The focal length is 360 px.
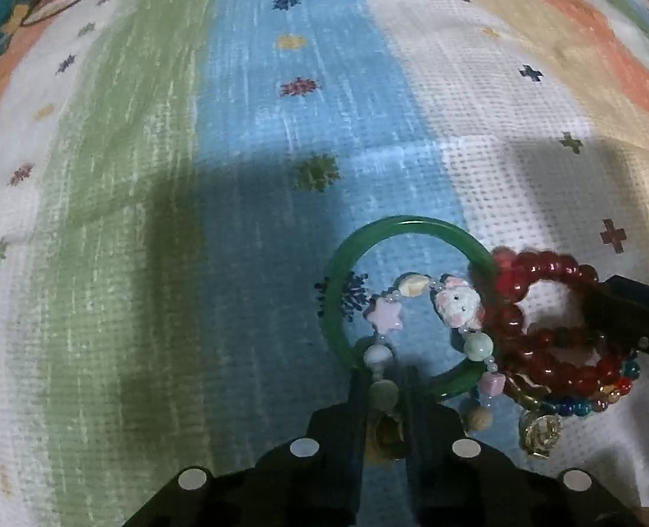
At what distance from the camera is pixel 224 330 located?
0.436 feet

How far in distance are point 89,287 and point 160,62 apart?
6.00 inches

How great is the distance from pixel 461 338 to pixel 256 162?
4.60 inches

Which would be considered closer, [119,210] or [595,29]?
[119,210]

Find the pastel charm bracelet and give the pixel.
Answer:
[424,340]

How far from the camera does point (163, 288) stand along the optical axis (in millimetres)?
139

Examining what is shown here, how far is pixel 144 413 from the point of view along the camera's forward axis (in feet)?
0.387

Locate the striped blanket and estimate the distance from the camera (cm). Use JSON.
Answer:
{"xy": [201, 140], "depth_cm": 16.7}

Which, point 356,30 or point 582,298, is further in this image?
point 356,30

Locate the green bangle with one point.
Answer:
[392, 229]

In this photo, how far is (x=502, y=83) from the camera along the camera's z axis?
17.9 cm

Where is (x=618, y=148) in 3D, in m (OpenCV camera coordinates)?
(0.177, -0.078, 0.162)

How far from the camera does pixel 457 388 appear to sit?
0.395 ft

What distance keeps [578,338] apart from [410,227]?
88 millimetres

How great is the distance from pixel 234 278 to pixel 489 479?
114mm

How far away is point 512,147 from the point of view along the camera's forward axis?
0.523ft

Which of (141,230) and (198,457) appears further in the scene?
(141,230)

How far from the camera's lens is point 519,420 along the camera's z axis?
115 mm

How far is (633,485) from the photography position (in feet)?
0.315

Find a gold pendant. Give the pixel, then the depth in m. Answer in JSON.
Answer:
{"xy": [538, 434], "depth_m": 0.112}

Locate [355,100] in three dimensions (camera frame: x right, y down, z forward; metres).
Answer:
(0.013, -0.085, 0.173)
